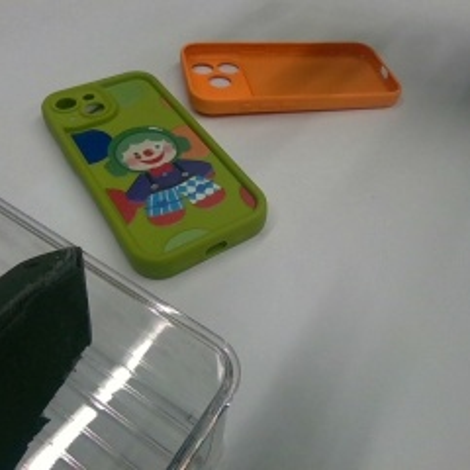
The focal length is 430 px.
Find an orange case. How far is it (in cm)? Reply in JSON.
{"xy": [245, 77], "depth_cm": 31.1}
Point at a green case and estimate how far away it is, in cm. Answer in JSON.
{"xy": [179, 200], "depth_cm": 21.8}
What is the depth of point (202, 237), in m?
0.203
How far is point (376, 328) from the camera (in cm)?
19.6
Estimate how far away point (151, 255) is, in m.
0.195
